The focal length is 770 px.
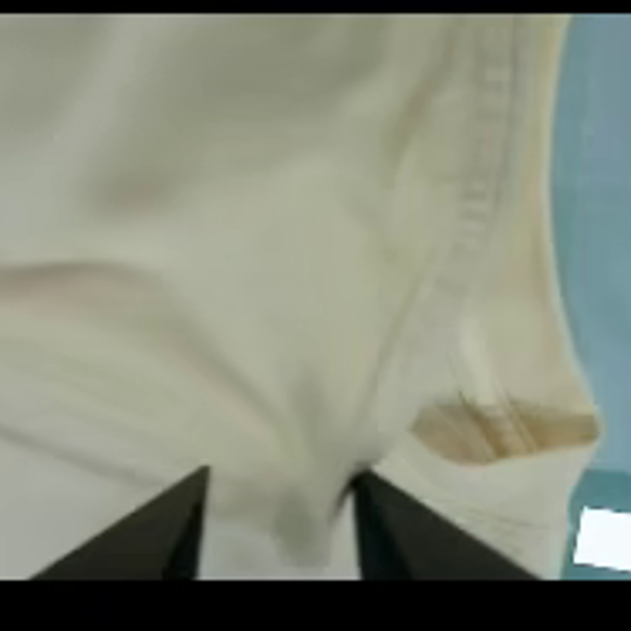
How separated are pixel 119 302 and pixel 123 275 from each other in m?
0.010

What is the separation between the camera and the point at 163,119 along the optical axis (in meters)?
0.220

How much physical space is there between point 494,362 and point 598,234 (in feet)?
0.153

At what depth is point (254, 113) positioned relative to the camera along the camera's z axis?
0.214 meters

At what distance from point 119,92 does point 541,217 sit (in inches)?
4.74

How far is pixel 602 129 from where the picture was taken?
192mm

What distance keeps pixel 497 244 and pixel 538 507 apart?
0.087m

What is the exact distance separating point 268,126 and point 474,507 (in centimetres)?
13.4

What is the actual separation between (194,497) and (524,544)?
12.6 cm

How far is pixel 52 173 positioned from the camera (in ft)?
0.761

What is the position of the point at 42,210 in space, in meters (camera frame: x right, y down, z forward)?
(-0.085, -0.033, 0.237)

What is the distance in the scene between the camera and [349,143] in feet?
0.694

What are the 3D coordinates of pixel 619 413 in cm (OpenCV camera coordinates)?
(8.5, 2.8, 22.2)

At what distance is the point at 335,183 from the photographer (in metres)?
0.217

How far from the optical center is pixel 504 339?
22.4 centimetres

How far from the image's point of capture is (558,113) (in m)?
0.196

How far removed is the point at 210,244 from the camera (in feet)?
0.755

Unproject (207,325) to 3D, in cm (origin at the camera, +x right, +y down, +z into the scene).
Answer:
(-3.4, 0.3, 24.0)
